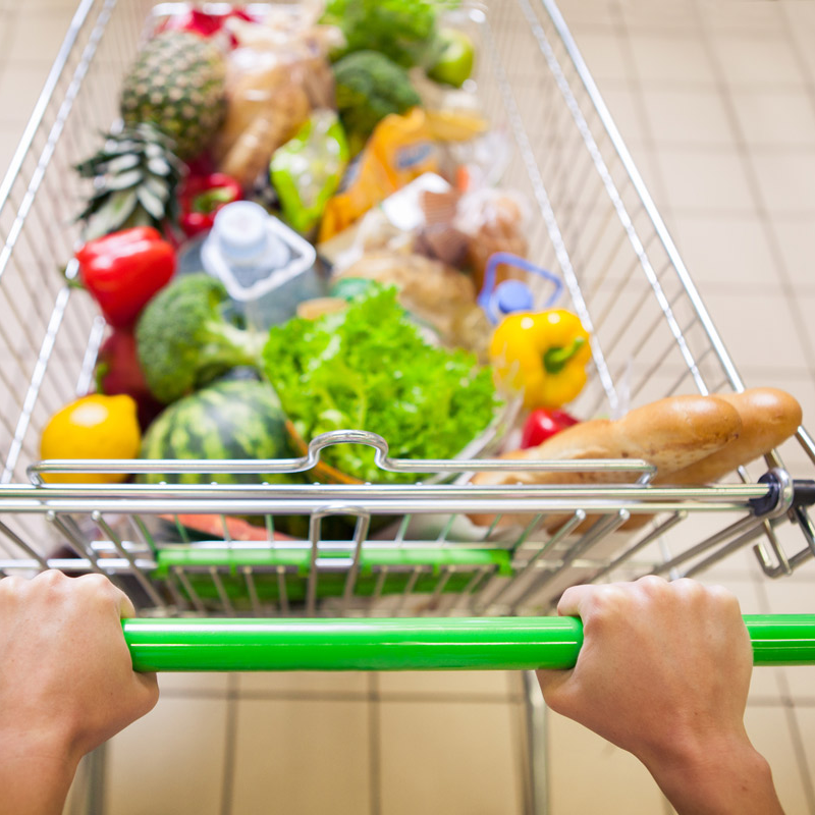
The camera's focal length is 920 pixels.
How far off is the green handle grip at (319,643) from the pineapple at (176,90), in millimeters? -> 600 mm
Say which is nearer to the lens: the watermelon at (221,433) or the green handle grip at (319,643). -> the green handle grip
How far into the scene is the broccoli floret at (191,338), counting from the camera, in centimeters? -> 69.2 cm
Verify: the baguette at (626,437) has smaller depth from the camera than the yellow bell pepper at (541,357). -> yes
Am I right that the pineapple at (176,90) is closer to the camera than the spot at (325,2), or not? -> yes
